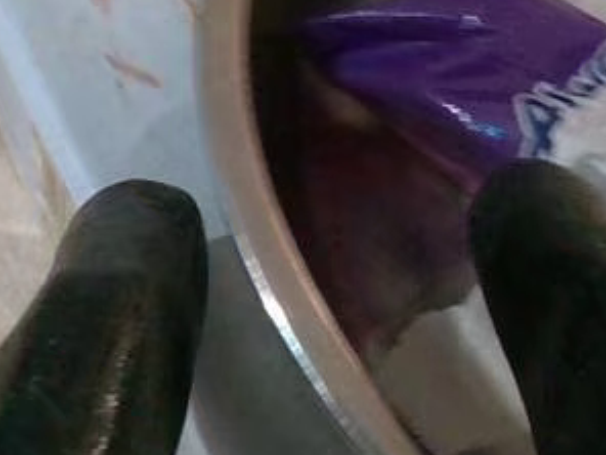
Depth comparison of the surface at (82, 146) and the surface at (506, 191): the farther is the surface at (82, 146).
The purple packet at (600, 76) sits 4.5 inches from the camera.
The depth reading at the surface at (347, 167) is 5.2 inches.
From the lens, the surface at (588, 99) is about 4.5 inches away.
